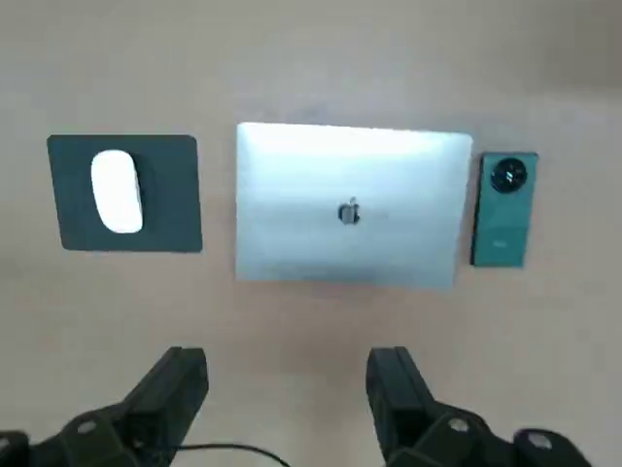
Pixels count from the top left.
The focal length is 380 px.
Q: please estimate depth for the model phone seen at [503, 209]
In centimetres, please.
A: 50.2
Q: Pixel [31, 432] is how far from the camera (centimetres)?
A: 62.1
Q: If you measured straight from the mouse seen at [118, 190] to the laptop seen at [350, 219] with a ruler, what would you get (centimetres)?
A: 31.7
